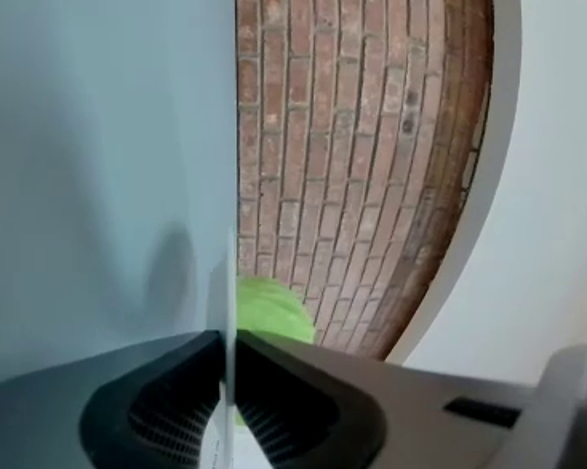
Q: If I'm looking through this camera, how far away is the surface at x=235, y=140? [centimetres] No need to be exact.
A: 52 centimetres.
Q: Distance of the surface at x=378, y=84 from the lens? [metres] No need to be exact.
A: 0.52 metres.
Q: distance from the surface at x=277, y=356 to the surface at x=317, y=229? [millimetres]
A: 627 millimetres.
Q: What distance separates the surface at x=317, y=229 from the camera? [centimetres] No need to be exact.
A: 70 centimetres.
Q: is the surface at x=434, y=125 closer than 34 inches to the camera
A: Yes.
